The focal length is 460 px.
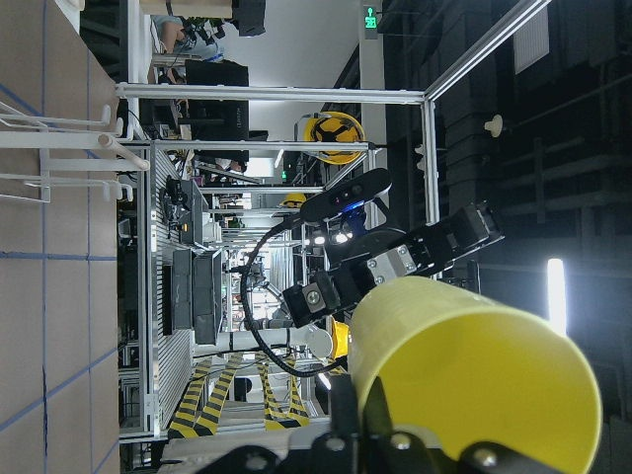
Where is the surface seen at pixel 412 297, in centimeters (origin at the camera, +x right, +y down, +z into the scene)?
(3.4, 2.1, 16.7)

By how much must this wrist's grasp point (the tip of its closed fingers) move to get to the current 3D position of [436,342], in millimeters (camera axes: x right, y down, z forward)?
(40, -11, 44)

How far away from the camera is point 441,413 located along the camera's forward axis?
195 millimetres

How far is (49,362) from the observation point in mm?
803

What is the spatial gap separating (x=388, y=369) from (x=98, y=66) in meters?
1.18

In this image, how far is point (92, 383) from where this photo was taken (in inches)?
40.58

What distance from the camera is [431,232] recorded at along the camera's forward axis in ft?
1.01

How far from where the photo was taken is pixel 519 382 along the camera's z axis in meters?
0.17

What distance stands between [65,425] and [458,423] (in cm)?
91.1

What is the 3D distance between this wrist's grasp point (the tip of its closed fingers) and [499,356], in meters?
0.06

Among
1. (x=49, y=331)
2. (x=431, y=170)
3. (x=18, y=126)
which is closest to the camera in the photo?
(x=18, y=126)

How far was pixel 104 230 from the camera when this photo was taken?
1.14 meters

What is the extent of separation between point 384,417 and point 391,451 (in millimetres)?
19

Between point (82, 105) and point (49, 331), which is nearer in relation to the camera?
point (49, 331)

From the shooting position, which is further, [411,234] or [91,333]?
[91,333]

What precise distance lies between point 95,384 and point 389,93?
45.00 inches

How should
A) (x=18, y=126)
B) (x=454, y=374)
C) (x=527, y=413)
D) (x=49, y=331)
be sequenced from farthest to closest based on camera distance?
(x=49, y=331) > (x=18, y=126) > (x=454, y=374) > (x=527, y=413)

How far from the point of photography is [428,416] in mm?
197

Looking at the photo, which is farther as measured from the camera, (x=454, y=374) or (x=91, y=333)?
(x=91, y=333)

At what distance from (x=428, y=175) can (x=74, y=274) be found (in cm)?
101.6

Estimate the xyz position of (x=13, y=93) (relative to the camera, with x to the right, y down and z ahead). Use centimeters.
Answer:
(-46.2, -22.0, 69.0)

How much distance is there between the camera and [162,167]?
6.434ft

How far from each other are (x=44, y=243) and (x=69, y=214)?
13.3 centimetres

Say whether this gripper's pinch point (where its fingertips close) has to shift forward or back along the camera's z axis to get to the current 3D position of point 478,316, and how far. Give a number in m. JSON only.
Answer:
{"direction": "forward", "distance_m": 0.027}

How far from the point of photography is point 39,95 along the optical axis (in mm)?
784

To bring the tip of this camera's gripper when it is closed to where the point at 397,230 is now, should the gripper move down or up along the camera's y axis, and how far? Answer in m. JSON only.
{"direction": "up", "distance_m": 0.064}

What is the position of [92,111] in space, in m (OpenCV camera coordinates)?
(-0.530, -0.299, 1.071)
